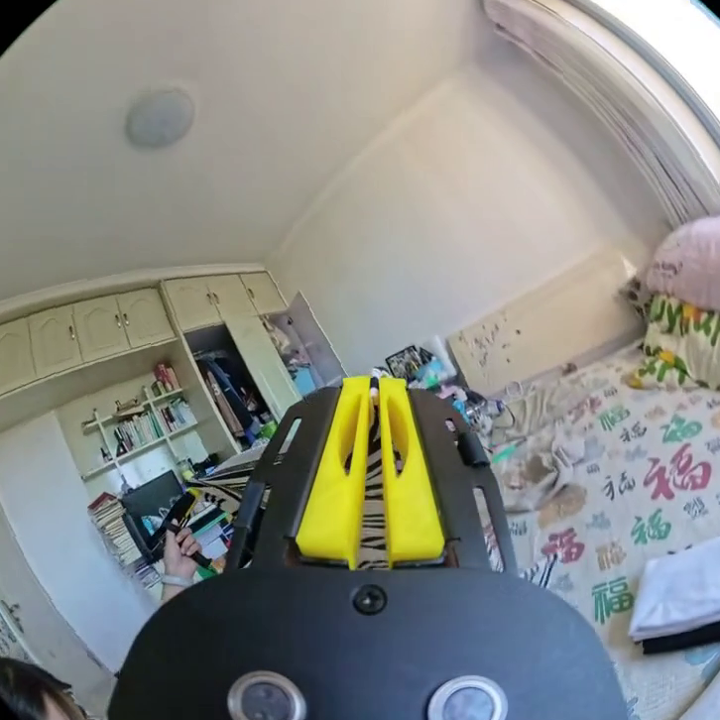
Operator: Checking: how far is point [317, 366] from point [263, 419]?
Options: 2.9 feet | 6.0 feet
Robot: 2.9 feet
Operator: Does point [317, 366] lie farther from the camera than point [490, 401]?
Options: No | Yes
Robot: Yes
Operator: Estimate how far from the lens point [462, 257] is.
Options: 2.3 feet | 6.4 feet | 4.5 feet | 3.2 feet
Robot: 6.4 feet
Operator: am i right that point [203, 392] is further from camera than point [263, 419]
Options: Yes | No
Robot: No
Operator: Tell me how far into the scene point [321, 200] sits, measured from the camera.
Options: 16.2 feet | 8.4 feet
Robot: 8.4 feet
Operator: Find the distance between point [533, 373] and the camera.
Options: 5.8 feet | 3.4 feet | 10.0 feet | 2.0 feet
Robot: 5.8 feet
